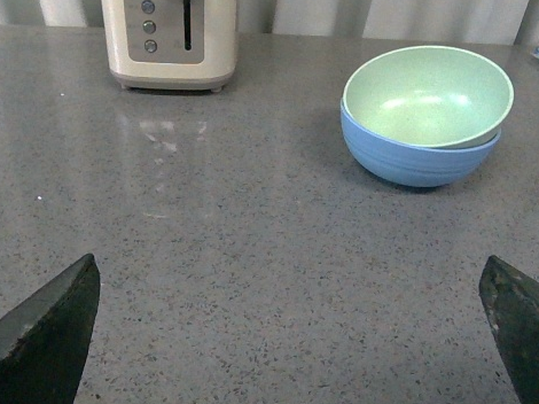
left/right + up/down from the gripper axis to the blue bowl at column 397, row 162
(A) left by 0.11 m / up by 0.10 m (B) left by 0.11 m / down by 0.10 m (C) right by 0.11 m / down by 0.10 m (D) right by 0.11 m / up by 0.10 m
C
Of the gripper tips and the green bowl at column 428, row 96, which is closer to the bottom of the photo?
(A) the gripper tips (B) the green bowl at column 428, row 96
A
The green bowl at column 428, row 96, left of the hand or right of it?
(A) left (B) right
B
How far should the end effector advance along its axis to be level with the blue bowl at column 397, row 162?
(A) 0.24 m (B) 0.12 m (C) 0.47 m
A
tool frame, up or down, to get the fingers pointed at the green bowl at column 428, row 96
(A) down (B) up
A
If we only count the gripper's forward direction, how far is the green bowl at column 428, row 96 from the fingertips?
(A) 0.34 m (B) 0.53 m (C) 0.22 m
A
